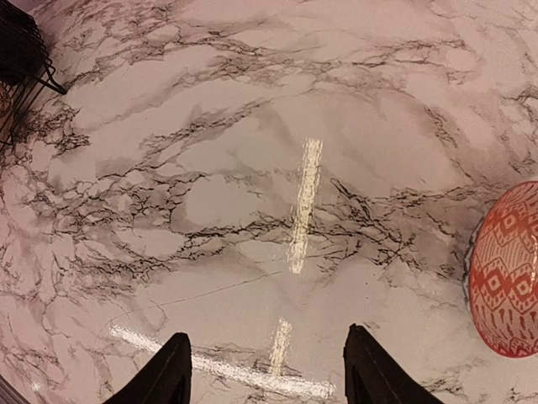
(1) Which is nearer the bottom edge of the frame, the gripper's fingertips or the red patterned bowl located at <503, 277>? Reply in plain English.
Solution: The gripper's fingertips are closer to the bottom edge than the red patterned bowl located at <503, 277>.
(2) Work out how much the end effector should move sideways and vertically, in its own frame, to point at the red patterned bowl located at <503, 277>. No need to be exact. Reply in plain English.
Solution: The gripper should go 19 centimeters right and 4 centimeters down.
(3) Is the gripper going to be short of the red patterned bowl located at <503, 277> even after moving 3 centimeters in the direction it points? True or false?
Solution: True.
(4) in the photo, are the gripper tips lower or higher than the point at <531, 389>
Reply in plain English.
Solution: The gripper tips are higher in the photo.
